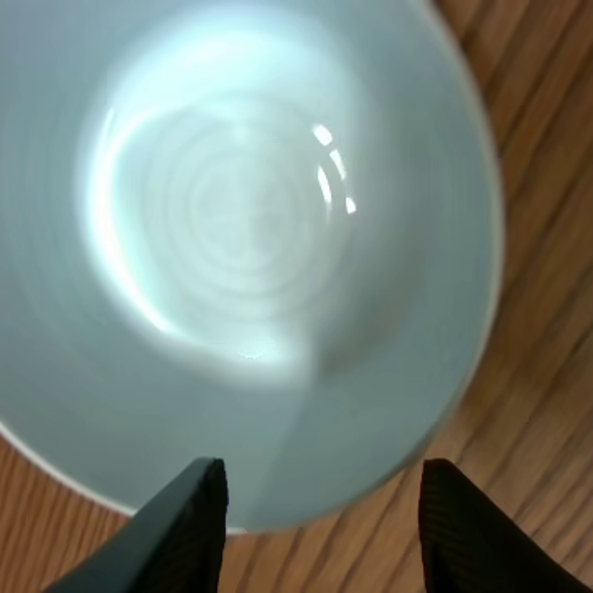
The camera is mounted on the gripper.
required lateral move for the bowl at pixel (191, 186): Left.
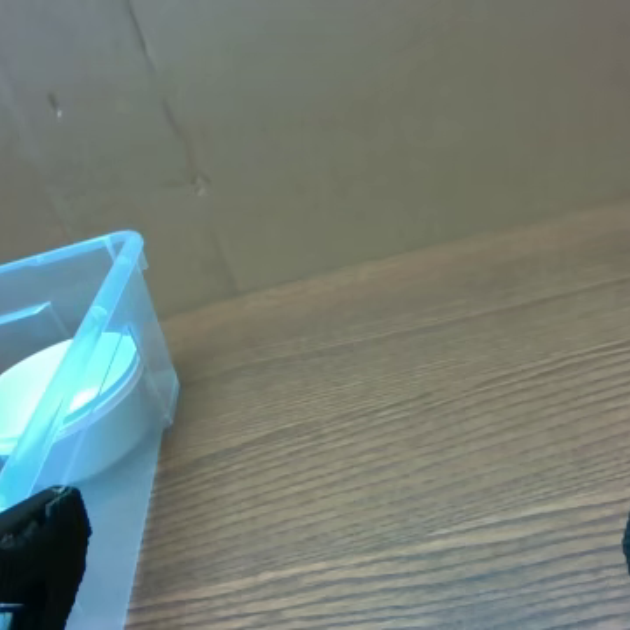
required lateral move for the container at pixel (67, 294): Left.
